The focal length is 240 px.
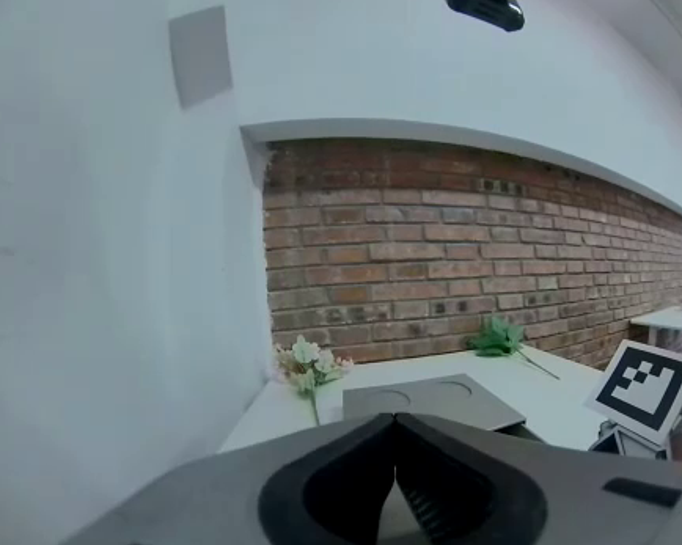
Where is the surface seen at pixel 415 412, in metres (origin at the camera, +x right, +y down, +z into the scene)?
(0.100, 0.200, 0.288)

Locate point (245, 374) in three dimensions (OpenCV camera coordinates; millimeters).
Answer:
(-226, 229, 513)

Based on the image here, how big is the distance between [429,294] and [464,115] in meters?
0.546

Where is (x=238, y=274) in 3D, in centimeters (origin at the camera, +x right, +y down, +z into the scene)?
(-24.3, 0.1, 55.6)

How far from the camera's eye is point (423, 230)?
2.282 feet

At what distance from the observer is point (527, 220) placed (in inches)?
27.04

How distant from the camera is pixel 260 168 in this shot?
701 millimetres

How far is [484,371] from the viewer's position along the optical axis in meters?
0.485

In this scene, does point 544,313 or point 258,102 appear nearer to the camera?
point 258,102

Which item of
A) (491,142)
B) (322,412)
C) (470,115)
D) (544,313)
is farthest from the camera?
(544,313)

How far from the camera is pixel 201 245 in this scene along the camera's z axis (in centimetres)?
46.9

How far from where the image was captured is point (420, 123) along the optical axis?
0.570 m

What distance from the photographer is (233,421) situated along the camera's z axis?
44.1 cm

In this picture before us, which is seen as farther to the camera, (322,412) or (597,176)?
(597,176)

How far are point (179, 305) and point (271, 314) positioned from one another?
30.2 cm

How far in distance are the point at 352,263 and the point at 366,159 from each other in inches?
13.07

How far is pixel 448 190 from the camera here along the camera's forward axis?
2.301 ft

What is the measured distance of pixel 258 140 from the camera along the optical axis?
2.143 feet

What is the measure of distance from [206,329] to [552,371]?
0.780m

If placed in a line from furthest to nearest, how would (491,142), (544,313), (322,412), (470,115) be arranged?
(544,313)
(491,142)
(470,115)
(322,412)

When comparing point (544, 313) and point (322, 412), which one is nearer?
point (322, 412)

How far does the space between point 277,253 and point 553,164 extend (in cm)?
111.7

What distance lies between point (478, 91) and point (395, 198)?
0.435 meters
